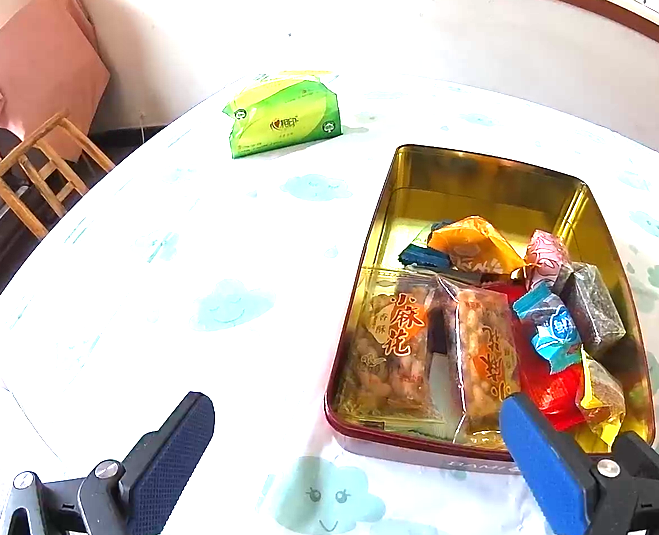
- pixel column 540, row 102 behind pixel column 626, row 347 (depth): 80.0 cm
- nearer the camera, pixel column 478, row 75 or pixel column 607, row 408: pixel column 607, row 408
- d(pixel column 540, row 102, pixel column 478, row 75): 23.8 cm
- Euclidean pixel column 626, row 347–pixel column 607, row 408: 4.7 cm
